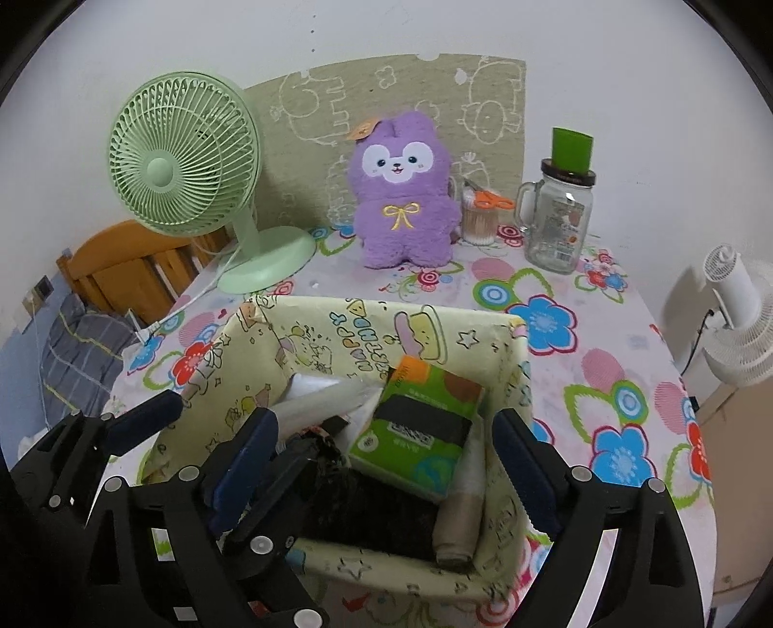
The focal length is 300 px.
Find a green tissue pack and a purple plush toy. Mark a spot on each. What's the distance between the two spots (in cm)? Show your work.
Green tissue pack: pixel (411, 443), depth ≈ 13.9 cm
Purple plush toy: pixel (406, 217), depth ≈ 33.8 cm
Offset in the image plane ≈ 19.2 cm
Depth offset = 33.8 - 13.9 = 19.9 cm
Distance = √(offset in the image plane² + depth offset²) = √(19.2² + 19.9²) = 27.7 cm
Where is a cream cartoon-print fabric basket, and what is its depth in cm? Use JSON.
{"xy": [275, 336], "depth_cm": 22.0}
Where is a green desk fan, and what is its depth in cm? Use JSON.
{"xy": [186, 164], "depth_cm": 21.7}
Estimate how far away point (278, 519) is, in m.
0.08
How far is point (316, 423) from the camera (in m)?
0.20
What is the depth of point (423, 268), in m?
0.38
